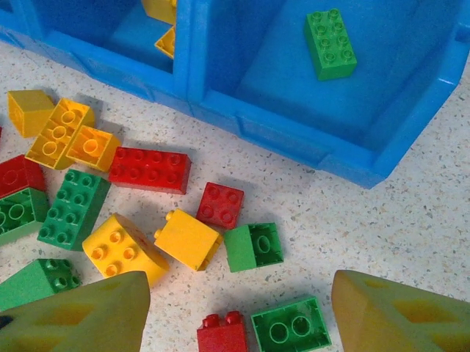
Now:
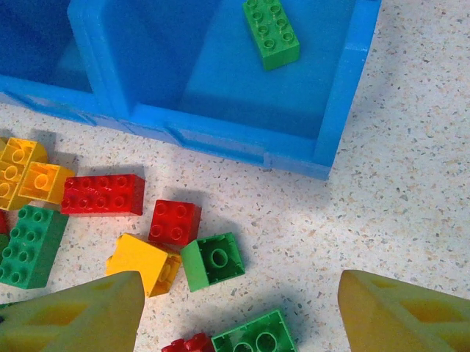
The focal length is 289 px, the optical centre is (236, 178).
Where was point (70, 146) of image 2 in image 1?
[116, 116]
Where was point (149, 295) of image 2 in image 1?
[197, 268]
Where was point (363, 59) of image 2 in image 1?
[450, 92]
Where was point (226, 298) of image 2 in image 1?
[260, 283]
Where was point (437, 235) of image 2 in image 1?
[454, 251]
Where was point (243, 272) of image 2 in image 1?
[282, 260]
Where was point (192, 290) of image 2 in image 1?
[232, 271]
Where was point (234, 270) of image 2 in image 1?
[275, 257]
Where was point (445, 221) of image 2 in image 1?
[462, 241]
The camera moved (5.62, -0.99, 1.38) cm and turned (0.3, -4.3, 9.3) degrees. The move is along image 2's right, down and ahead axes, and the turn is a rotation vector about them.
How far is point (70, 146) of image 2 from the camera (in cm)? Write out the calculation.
Match in image 1: (116, 116)
Lens distortion: small
Without the rotation = (116, 116) rotated by (-0.3, 4.3, -9.3) degrees = (133, 137)
Parallax in x = 133 - 70 = 63 px
Pixels from centre = 133 - 236 = -103 px
Depth = (focal length * move right - pixels from centre * move ahead) / parallax = (289 * 5.62 - (-103) * 1.38) / 63 = (1624.18 - (-142.14)) / 63 = 1766.32 / 63 = 28.0 cm
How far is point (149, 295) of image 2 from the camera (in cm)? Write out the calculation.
Match in image 1: (197, 268)
Lens distortion: small
Without the rotation = (197, 268) rotated by (-0.3, 4.3, -9.3) degrees = (234, 273)
Parallax in x = 234 - 149 = 85 px
Pixels from centre = 234 - 236 = -2 px
Depth = (focal length * move right - pixels from centre * move ahead) / parallax = (289 * 5.62 - (-2) * 1.38) / 85 = (1624.18 - (-2.76)) / 85 = 1626.94 / 85 = 19.1 cm
